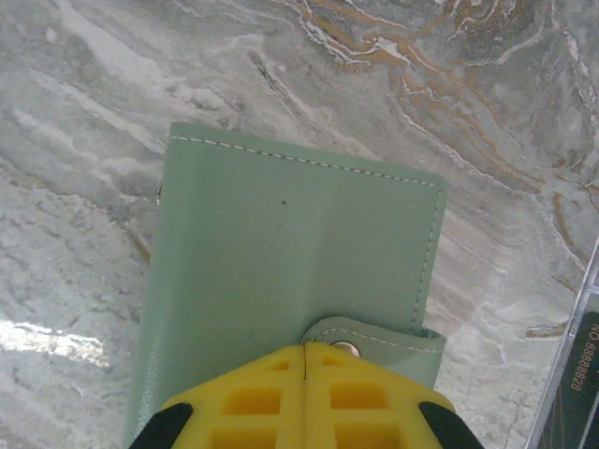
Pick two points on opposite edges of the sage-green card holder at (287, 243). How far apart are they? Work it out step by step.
Actual size ≈ 7.5 cm
Edges: (149, 281), (421, 322)
Size in pixels = sqrt((421 - 149)^2 + (322 - 281)^2) = 275 px
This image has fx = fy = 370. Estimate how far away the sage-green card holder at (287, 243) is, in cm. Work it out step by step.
Depth = focal length * actual size / size in pixels = 370 * 7.5 / 275 = 10.1 cm
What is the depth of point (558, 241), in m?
0.128
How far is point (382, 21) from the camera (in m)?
0.101
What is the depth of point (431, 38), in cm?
10.5
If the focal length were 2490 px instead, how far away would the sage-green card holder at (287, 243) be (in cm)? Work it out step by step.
Depth = focal length * actual size / size in pixels = 2490 * 7.5 / 275 = 67.9 cm
